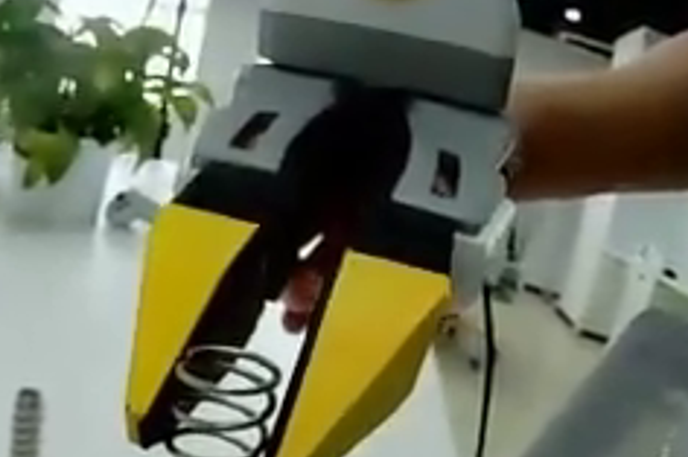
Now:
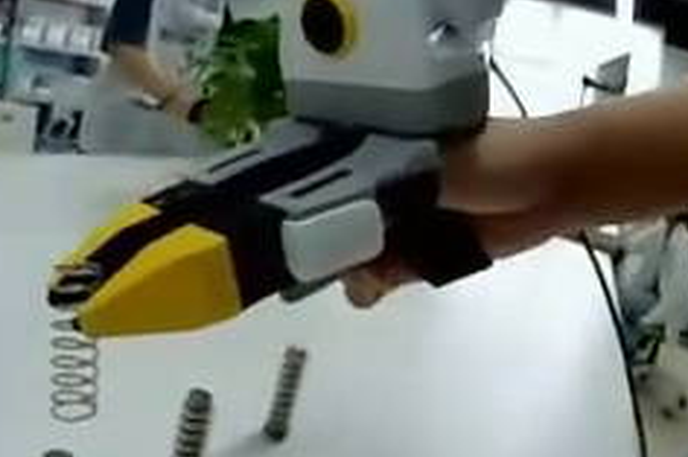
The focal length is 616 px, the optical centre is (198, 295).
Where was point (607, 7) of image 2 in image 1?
out of view
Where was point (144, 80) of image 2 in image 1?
out of view
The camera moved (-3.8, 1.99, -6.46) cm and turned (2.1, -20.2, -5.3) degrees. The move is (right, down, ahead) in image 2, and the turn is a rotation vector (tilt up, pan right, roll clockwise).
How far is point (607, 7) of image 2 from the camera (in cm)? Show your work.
In image 1: out of view, so can't triangulate
Depth by eye ≈ 372.2 cm
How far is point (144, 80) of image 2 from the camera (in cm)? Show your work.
In image 1: out of view, so can't triangulate
Depth by eye ≈ 147.2 cm
